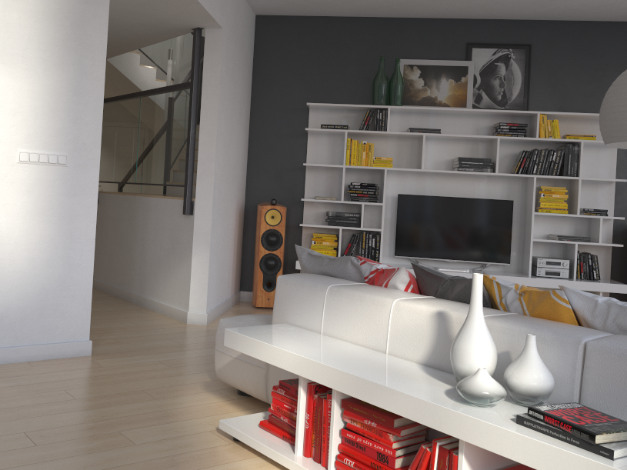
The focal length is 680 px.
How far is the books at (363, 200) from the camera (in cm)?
677.7
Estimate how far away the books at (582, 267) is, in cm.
646.2
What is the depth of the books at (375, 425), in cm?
253.5
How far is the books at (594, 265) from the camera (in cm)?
643.5
